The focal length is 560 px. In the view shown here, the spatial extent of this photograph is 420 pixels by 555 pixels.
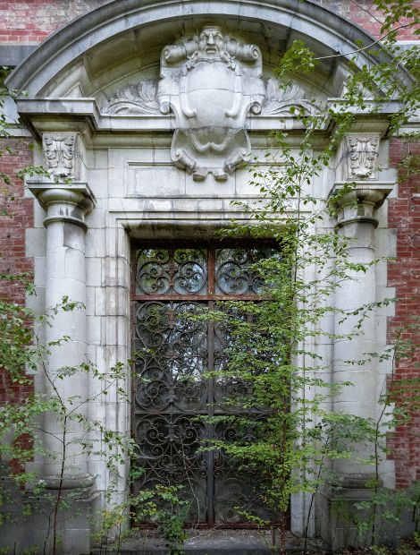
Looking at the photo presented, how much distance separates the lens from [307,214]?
19.6 ft

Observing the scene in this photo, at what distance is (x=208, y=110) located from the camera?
580 centimetres

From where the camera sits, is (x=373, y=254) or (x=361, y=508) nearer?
(x=361, y=508)

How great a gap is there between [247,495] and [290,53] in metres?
4.40

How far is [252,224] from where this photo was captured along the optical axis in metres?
5.87

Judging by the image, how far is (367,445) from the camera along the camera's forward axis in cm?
540

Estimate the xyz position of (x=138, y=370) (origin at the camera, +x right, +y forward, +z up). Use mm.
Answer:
(-775, 6160, -1009)

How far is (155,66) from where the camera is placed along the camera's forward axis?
618 cm

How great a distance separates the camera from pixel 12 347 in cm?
426

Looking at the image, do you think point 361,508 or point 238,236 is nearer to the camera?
point 361,508

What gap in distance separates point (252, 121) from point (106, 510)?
4209 millimetres

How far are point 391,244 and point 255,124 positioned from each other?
190cm

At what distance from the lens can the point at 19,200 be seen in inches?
233

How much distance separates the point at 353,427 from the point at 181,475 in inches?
81.9

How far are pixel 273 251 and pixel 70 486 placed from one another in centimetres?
317

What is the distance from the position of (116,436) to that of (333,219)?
121 inches

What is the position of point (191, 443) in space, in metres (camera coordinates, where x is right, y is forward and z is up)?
(-0.20, 6.03, -1.77)

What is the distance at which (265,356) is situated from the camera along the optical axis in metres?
5.76

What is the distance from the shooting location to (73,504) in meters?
5.22

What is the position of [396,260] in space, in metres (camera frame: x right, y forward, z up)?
(1.94, 5.88, 0.17)

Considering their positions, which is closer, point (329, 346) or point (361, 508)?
point (361, 508)
